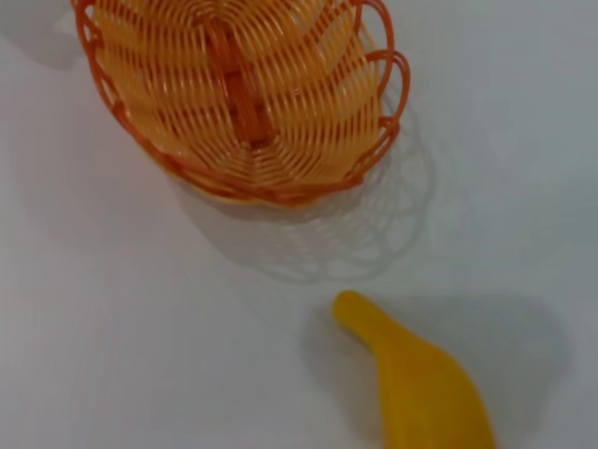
estimated depth of point (59, 42) - 274 mm.
point (265, 359) distance to camera - 213 mm.
camera distance difference the basket @ (237, 94) vs point (114, 260) - 36 mm.
camera depth of point (66, 411) - 199 mm.
3D distance between point (111, 180) and point (59, 42) - 84 mm.
point (141, 311) camera depth - 217 mm.
depth of point (520, 204) - 256 mm.
sensor-to-point (111, 180) distance - 242 mm.
